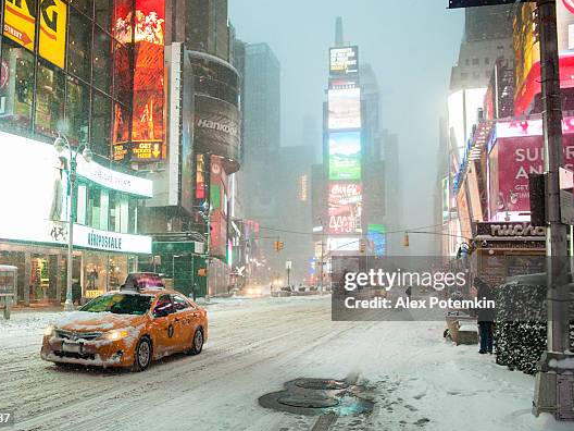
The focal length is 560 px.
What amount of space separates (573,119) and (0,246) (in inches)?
1298

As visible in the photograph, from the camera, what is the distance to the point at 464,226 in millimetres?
58022

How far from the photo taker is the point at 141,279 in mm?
32746

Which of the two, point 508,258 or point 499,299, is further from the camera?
point 508,258

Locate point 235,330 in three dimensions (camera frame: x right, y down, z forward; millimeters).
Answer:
(-1799, 3986, 19411)

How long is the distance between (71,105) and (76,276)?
40.4 feet

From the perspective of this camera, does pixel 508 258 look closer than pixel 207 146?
Yes

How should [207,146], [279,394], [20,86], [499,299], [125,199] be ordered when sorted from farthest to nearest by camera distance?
[207,146] > [125,199] > [20,86] > [499,299] > [279,394]

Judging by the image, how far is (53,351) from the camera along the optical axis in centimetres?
987

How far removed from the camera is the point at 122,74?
47878 mm

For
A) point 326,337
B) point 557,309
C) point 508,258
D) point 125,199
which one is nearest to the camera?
point 557,309

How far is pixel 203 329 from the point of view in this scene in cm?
1315

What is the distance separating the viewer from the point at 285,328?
20443 millimetres

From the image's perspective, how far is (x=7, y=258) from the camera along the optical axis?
32035 millimetres

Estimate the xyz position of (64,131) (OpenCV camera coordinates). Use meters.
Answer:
(-15.63, -5.92, 38.93)

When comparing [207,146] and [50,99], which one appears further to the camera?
[207,146]

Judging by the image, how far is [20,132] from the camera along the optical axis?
34.0 metres

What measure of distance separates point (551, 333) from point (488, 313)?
18.1ft

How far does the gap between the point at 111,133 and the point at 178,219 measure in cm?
1885

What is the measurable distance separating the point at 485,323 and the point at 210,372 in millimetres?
6204

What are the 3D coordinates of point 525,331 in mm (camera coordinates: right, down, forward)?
(3989, 1938, 9480)

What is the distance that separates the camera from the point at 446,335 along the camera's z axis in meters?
16.5

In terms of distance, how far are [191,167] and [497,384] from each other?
6389cm
